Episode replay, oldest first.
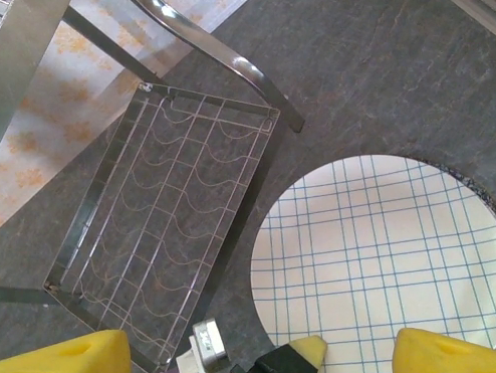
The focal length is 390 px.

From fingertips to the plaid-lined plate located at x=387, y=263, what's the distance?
37.0 centimetres.
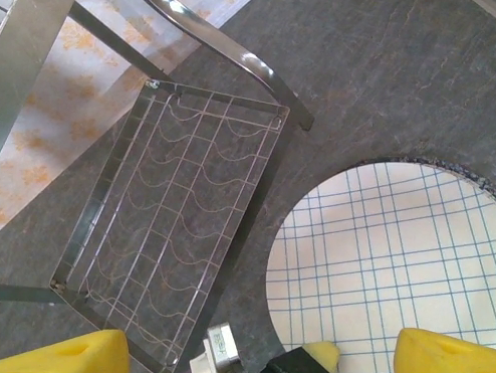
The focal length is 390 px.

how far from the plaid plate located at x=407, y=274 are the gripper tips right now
36.2 centimetres.
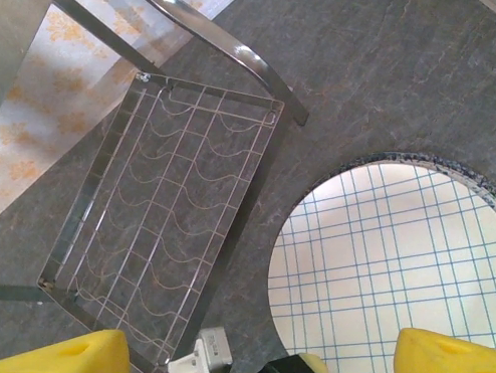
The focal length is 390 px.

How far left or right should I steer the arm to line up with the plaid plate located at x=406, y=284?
Right: 15.1 centimetres.
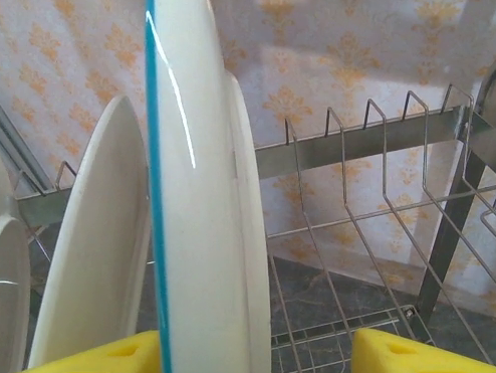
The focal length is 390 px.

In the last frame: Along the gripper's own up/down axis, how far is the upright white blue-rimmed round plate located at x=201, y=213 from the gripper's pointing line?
Up: 4.1 centimetres.
